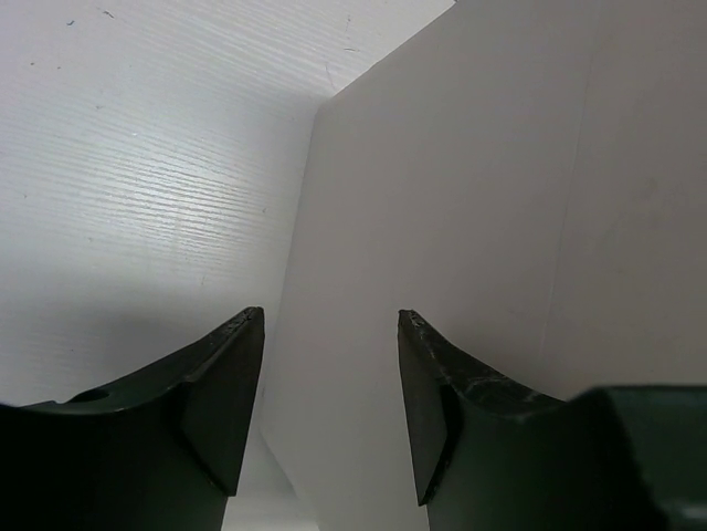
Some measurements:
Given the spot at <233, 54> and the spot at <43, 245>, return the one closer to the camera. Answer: spot at <43, 245>
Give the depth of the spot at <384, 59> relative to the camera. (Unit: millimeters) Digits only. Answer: 228
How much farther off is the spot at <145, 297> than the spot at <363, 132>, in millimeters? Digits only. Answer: 46
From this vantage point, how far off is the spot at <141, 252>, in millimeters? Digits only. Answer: 280
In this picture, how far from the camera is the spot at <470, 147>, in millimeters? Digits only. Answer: 152
